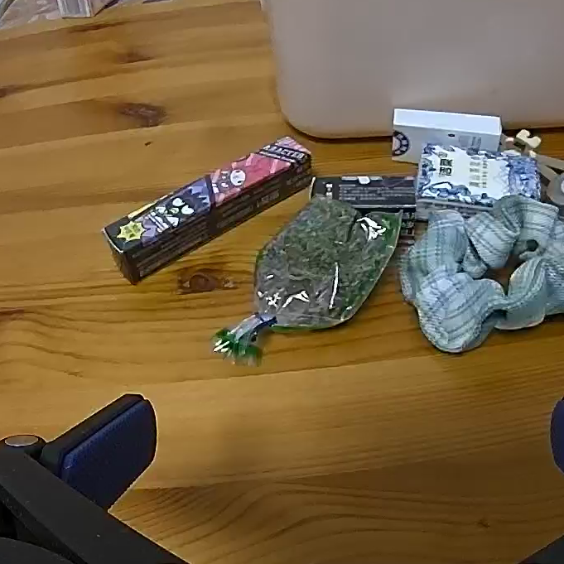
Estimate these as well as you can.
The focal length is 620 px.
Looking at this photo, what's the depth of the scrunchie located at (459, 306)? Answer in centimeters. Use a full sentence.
In this image, the depth of the scrunchie located at (459, 306) is roughly 25.0 centimeters.
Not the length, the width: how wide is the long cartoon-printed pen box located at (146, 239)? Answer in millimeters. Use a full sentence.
The width of the long cartoon-printed pen box located at (146, 239) is 29 millimeters.
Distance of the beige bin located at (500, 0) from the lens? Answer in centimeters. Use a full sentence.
The beige bin located at (500, 0) appears at a camera distance of 28.8 centimeters.
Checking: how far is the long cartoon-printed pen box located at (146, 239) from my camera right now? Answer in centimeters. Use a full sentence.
Relative to the camera, the long cartoon-printed pen box located at (146, 239) sits at a depth of 27.3 centimeters.
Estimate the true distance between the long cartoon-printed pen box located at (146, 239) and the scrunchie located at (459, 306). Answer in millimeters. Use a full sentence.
Measured in 3D, the distance from the long cartoon-printed pen box located at (146, 239) to the scrunchie located at (459, 306) is 143 millimeters.
